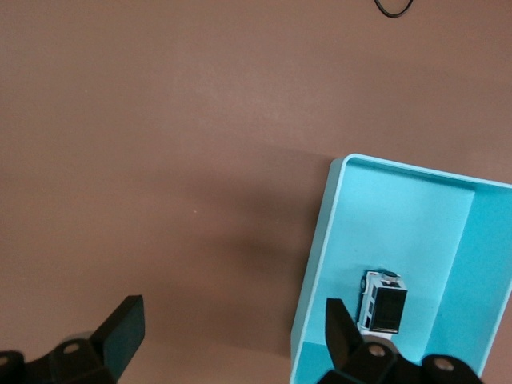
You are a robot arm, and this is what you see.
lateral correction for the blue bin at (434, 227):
right
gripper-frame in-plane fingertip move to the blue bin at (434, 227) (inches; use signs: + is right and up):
11, -1
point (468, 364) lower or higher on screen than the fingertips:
lower
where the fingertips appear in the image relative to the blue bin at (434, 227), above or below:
below
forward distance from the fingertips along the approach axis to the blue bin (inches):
12
